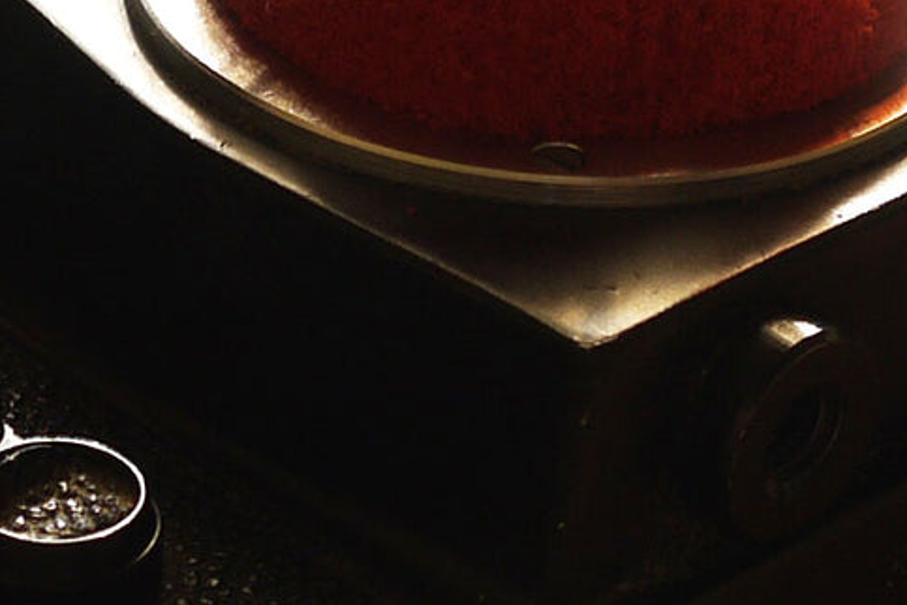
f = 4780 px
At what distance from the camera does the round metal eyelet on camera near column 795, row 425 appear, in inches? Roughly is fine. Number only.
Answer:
10
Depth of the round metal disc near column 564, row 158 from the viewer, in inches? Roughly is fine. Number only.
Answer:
10
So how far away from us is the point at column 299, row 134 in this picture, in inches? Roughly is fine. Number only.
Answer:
11
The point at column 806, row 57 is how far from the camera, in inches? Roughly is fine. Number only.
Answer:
11
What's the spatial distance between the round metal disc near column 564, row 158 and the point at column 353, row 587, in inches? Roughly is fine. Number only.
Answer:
1
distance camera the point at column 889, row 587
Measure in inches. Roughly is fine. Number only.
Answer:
11
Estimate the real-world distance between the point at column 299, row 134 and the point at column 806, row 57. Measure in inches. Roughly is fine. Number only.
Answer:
1
